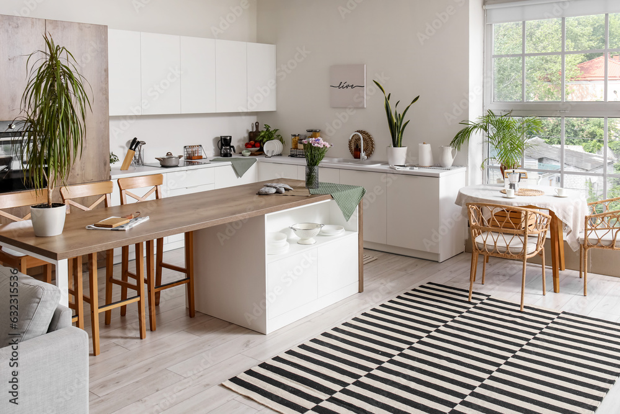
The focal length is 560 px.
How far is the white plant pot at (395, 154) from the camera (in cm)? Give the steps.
Edge pixels: (386, 153), (406, 153)
True size ≈ 20.5 cm
Size in the image = 406 - 386 = 20 px
Distance = focal length × true size / size in the image = 560 × 20.5 / 20 = 574.0 cm
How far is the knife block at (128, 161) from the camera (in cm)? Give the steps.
Edge pixels: (132, 149), (123, 170)
True size ≈ 21.9 cm
Size in the image = √((132 - 123)² + (170 - 149)²) = 23 px
Distance = focal length × true size / size in the image = 560 × 21.9 / 23 = 533.2 cm
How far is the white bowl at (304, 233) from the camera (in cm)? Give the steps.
Edge pixels: (290, 227), (322, 226)
True size ≈ 23.5 cm
Size in the image = √((322 - 290)² + (227 - 226)²) = 32 px
Distance = focal length × true size / size in the image = 560 × 23.5 / 32 = 411.2 cm
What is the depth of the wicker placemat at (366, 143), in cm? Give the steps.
Edge pixels: (359, 129), (359, 158)
True size ≈ 32.0 cm
Size in the image = 158 - 129 = 29 px
Distance = focal length × true size / size in the image = 560 × 32.0 / 29 = 617.9 cm
